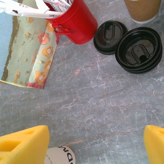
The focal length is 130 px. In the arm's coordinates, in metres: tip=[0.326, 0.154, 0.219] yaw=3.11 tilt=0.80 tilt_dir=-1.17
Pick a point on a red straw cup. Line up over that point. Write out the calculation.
Red straw cup: pixel (75, 22)
Going straight down, the gripper lands at: (135, 121)
Gap right in the picture ≈ -0.100 m
Gap up in the picture ≈ 0.207 m
Picture right, in the arm's axes = (cos(yaw), sin(yaw)) = (cos(3.11), sin(3.11)) = (-1.000, 0.032)
Picture up, in the arm's axes = (-sin(yaw), cos(yaw)) = (-0.032, -1.000)
Move = gap right × picture right + gap up × picture up = -0.100 × (-1.000, 0.032) + 0.207 × (-0.032, -1.000) = (0.093, -0.210) m
Goal = tip + move = (0.326, 0.154) + (0.093, -0.210) = (0.419, -0.056) m
Distance to move = √(0.093² + (-0.210)²) = 0.230 m
Lined up already (within 0.02 m)? 0.230 ≥ 0.02, so no
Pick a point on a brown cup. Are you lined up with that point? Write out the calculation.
Brown cup: pixel (143, 10)
Going straight down, the gripper lands at: (135, 121)
Gap right in the picture ≈ 0.037 m
Gap up in the picture ≈ 0.212 m
Picture right, in the arm's axes = (cos(yaw), sin(yaw)) = (cos(3.11), sin(3.11)) = (-1.000, 0.032)
Picture up, in the arm's axes = (-sin(yaw), cos(yaw)) = (-0.032, -1.000)
Move = gap right × picture right + gap up × picture up = 0.037 × (-1.000, 0.032) + 0.212 × (-0.032, -1.000) = (-0.044, -0.211) m
Goal = tip + move = (0.326, 0.154) + (-0.044, -0.211) = (0.282, -0.057) m
Distance to move = √((-0.044)² + (-0.211)²) = 0.216 m
Lined up (within 0.02 m)? 0.216 ≥ 0.02, so no
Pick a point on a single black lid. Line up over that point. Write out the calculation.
Single black lid: pixel (109, 32)
Going straight down, the gripper lands at: (135, 121)
Gap right in the picture ≈ -0.043 m
Gap up in the picture ≈ 0.207 m
Picture right, in the arm's axes = (cos(yaw), sin(yaw)) = (cos(3.11), sin(3.11)) = (-1.000, 0.032)
Picture up, in the arm's axes = (-sin(yaw), cos(yaw)) = (-0.032, -1.000)
Move = gap right × picture right + gap up × picture up = -0.043 × (-1.000, 0.032) + 0.207 × (-0.032, -1.000) = (0.036, -0.208) m
Goal = tip + move = (0.326, 0.154) + (0.036, -0.208) = (0.362, -0.054) m
Distance to move = √(0.036² + (-0.208)²) = 0.211 m
Lined up already (within 0.02 m)? 0.211 ≥ 0.02, so no
